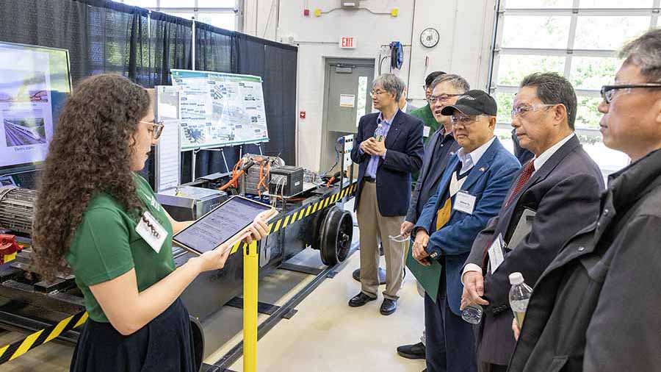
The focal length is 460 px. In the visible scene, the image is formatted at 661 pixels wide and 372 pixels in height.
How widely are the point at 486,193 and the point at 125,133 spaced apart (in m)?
1.43

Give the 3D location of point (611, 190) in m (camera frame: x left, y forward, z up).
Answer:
(-0.56, 0.92, -0.01)

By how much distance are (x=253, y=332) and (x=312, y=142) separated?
5.22 metres

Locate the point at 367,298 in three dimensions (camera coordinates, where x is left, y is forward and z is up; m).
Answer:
(-0.28, 3.54, -0.85)

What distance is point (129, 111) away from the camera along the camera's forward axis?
1.19m

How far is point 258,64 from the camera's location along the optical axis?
241 inches

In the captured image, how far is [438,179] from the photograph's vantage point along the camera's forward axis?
98.0 inches

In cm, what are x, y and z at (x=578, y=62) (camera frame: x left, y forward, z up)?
(-310, 581, 155)

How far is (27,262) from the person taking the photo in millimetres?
1798

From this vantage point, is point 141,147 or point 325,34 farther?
point 325,34

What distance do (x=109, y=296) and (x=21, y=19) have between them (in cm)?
294

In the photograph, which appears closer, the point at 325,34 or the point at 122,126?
the point at 122,126

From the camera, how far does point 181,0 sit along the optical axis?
7.25 meters

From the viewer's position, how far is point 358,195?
3479mm

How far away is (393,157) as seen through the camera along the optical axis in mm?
3182

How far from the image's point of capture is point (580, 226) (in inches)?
52.6

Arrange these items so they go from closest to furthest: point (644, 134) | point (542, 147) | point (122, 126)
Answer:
1. point (644, 134)
2. point (122, 126)
3. point (542, 147)

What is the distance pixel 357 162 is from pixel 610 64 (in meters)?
4.05

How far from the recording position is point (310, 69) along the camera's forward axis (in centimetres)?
704

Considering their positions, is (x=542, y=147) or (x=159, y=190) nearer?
(x=542, y=147)

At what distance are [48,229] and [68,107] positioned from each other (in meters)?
0.31

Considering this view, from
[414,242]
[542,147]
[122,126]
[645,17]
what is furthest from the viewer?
[645,17]

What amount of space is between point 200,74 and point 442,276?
3645mm
